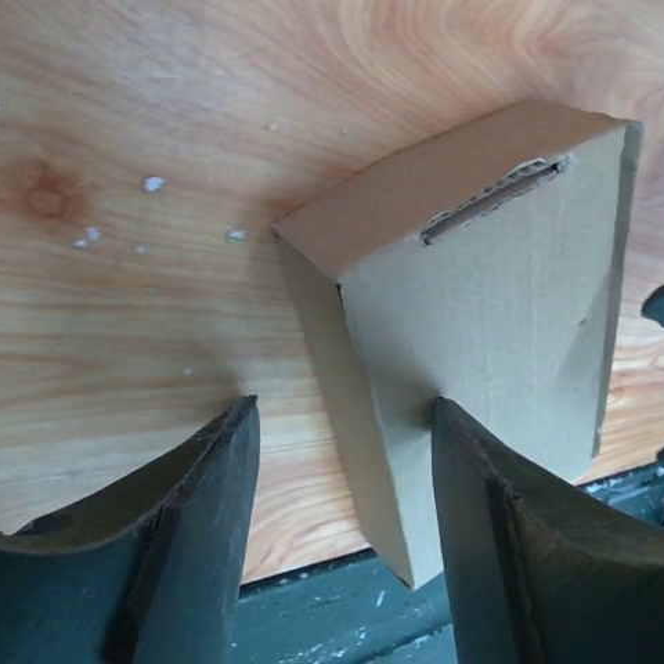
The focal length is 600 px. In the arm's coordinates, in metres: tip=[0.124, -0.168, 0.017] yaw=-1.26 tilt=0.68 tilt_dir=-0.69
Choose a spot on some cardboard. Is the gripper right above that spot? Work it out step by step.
Cardboard: at (453, 256)
Where the gripper would land: (342, 407)
Offset right in the image: about 0.016 m
Offset up in the image: about 0.043 m
Image right, in the arm's axes = (cos(yaw), sin(yaw)) = (cos(-1.26), sin(-1.26)) = (0.306, -0.952)
Image up, in the arm's axes = (-sin(yaw), cos(yaw)) = (0.952, 0.306)
Move = offset right * image right + offset up * image up = 0.016 * (0.306, -0.952) + 0.043 * (0.952, 0.306) = (0.046, -0.002) m
Goal = tip + move = (0.124, -0.168) + (0.046, -0.002) = (0.170, -0.170) m
Length of the move = sqrt(0.046^2 + (-0.002)^2) = 0.046 m
Lined up (within 0.02 m)? 0.046 >= 0.02, so no
